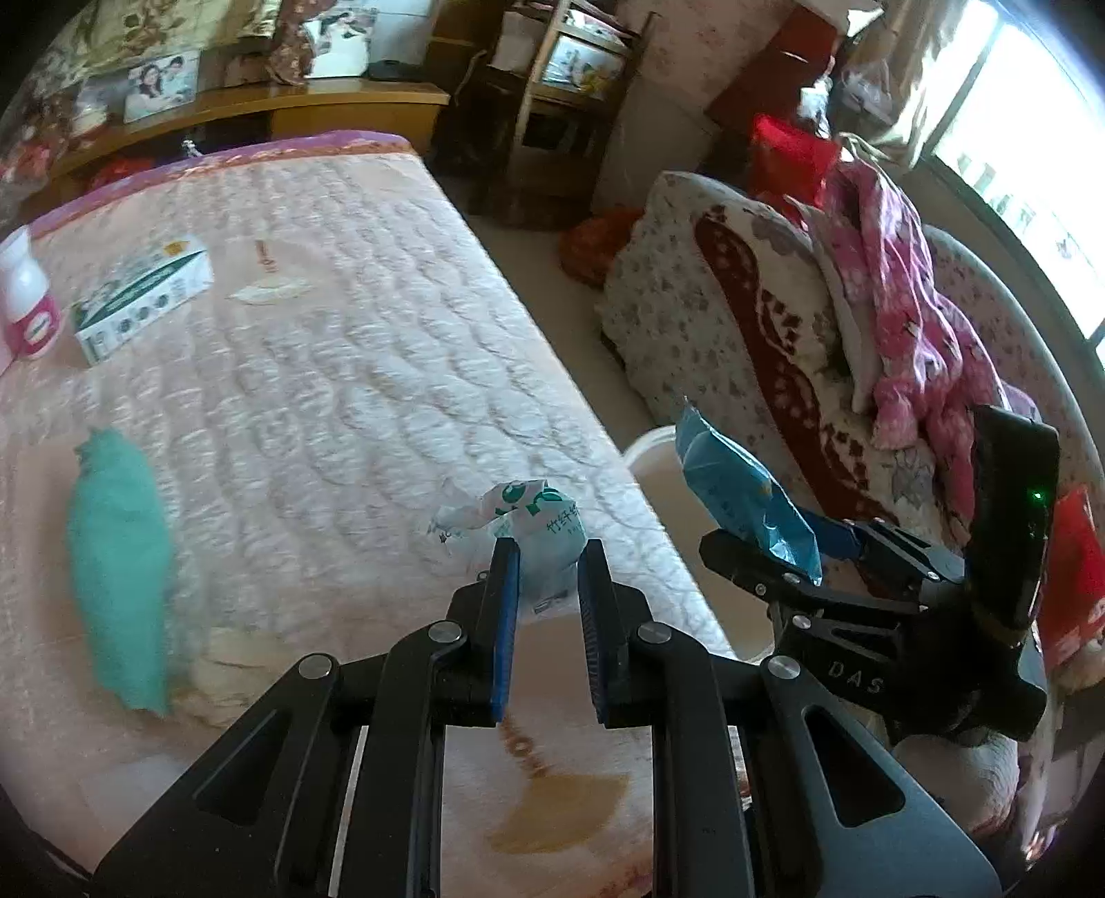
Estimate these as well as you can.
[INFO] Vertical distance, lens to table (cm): 20
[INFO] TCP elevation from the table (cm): 8
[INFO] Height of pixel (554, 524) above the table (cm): 9
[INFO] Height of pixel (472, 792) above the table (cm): 0
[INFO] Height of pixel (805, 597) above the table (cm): 11
